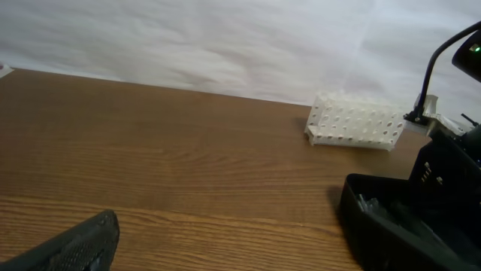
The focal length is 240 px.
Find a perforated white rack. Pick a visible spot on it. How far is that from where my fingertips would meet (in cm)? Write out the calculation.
Where the fingertips would meet: pixel (236, 226), depth ≈ 9.6 cm
Perforated white rack: pixel (351, 121), depth ≈ 46.3 cm
Ahead = object depth - fingertip depth = 46.3 - 9.6 = 36.7 cm
Right of the fingertips ≈ 22.1 cm
Down from the fingertips ≈ -6.4 cm
Total distance = sqrt(ahead^2 + right^2 + down^2) = sqrt(36.7^2 + 22.1^2 + (-6.4)^2) = 43.3 cm
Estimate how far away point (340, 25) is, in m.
0.54
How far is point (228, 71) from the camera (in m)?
0.60
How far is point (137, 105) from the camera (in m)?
0.53
